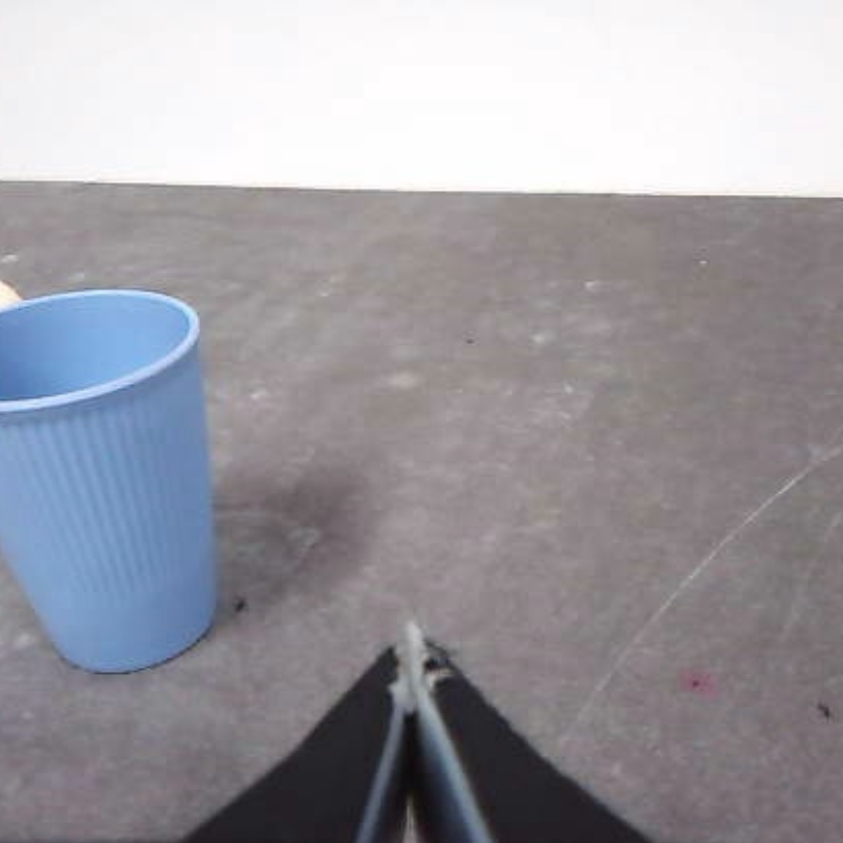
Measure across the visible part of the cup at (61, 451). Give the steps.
True size ≈ 12.4 cm
Edges: (50, 298), (78, 665)
Size in the image = √((78 - 50)² + (665 - 298)²) = 368 px
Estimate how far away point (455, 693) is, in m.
0.11
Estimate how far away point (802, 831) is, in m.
0.24
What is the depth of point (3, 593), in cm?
34.9
